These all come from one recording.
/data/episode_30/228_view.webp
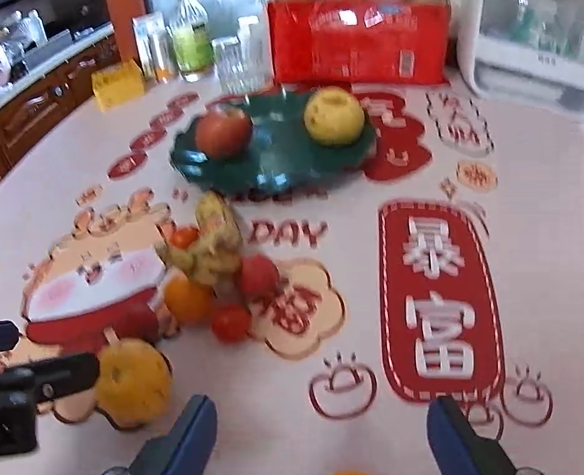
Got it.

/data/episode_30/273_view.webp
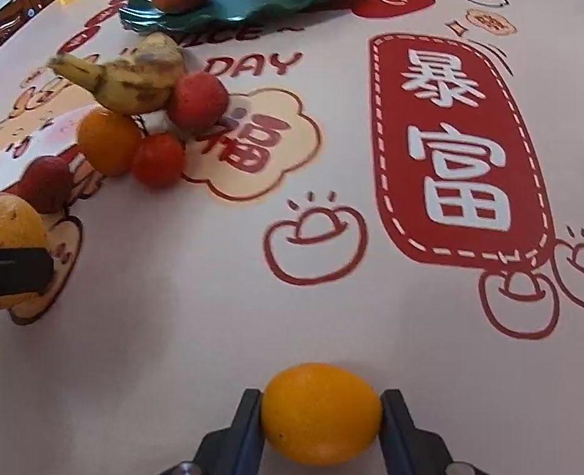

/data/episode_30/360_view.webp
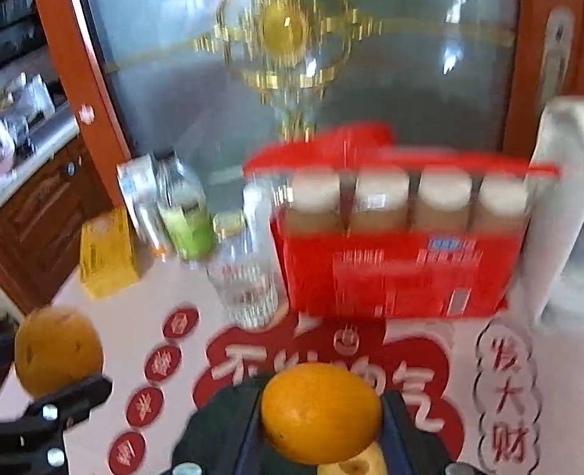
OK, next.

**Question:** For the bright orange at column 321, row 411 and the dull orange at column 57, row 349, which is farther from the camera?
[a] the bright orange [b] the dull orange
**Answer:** [b] the dull orange

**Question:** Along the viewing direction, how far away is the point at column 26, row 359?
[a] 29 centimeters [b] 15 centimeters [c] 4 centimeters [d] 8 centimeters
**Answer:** [b] 15 centimeters

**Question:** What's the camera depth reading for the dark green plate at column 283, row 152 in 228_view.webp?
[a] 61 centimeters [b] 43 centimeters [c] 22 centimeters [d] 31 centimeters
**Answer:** [b] 43 centimeters

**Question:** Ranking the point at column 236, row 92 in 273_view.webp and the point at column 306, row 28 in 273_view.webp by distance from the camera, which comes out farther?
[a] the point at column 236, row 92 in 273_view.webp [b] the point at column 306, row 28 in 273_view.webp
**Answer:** [b] the point at column 306, row 28 in 273_view.webp

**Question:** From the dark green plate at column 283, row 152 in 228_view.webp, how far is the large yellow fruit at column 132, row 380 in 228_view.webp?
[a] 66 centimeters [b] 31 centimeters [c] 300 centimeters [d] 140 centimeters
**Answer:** [b] 31 centimeters

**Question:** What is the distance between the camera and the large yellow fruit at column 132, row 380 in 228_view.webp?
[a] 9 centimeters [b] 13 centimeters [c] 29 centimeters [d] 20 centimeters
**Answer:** [d] 20 centimeters

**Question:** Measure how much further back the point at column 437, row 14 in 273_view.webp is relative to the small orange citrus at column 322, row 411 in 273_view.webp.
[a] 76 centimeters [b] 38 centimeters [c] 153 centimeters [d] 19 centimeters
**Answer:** [d] 19 centimeters

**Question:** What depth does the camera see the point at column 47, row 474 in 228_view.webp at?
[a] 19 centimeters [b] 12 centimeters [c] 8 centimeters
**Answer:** [a] 19 centimeters

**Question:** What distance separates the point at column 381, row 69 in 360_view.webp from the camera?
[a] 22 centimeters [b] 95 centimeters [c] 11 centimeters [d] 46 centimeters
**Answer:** [d] 46 centimeters

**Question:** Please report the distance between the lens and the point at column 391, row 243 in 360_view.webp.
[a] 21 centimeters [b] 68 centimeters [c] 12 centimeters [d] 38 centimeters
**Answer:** [d] 38 centimeters

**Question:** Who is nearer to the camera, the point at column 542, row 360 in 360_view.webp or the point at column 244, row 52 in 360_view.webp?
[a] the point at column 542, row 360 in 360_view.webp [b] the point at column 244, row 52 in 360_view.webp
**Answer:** [a] the point at column 542, row 360 in 360_view.webp

